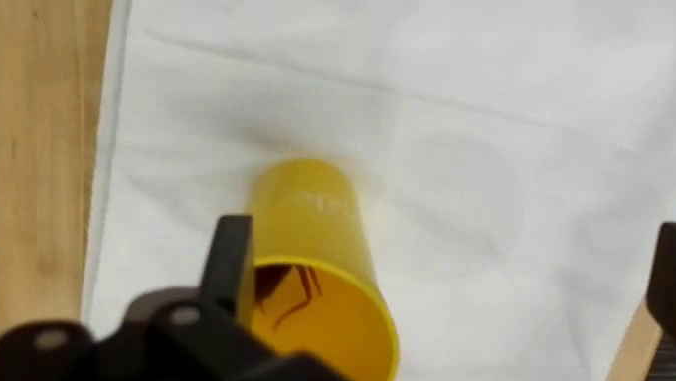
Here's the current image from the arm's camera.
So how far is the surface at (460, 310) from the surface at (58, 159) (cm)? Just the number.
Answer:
24.1
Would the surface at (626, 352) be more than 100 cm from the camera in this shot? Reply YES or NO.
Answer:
NO
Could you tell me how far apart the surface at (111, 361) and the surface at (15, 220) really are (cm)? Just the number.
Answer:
33.2
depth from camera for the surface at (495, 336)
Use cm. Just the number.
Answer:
43.1
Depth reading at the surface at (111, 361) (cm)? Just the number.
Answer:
11.2
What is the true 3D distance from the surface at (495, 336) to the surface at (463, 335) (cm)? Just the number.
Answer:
1.9
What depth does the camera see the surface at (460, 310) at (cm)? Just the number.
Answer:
42.4
